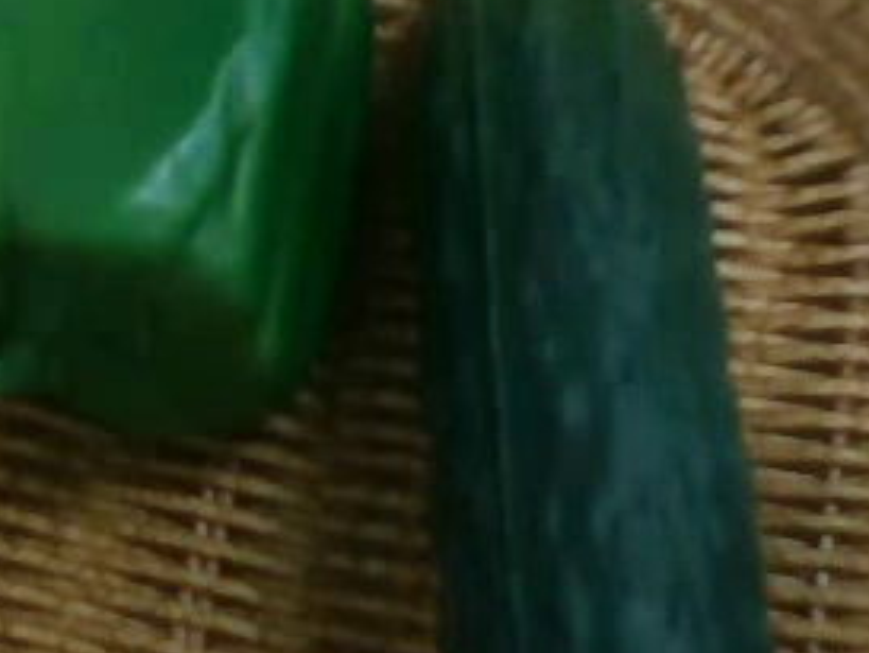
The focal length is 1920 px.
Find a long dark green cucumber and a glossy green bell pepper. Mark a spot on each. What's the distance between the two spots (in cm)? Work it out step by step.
Long dark green cucumber: pixel (596, 520), depth ≈ 21.3 cm
Glossy green bell pepper: pixel (81, 84), depth ≈ 22.6 cm
Difference in the image plane ≈ 7.8 cm
Depth difference = 22.6 − 21.3 = 1.3 cm
Straight-line distance = √(difference in the image plane² + depth difference²) = √(7.8² + 1.3²) = 7.9 cm
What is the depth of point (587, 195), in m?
0.232
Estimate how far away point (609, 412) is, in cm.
21.9
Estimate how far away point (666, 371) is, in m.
0.222
